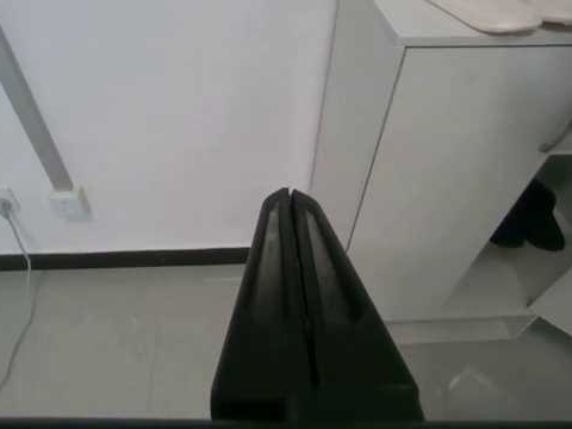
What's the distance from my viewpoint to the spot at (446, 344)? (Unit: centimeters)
approximately 89.9 centimeters

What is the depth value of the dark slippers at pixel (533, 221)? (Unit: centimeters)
approximately 71.3 centimeters

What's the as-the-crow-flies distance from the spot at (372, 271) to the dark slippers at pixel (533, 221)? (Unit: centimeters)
approximately 31.6 centimeters

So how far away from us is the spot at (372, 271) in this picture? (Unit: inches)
approximately 25.2 inches

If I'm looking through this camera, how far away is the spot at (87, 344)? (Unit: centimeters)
approximately 80.6 centimeters

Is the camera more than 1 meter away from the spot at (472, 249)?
no

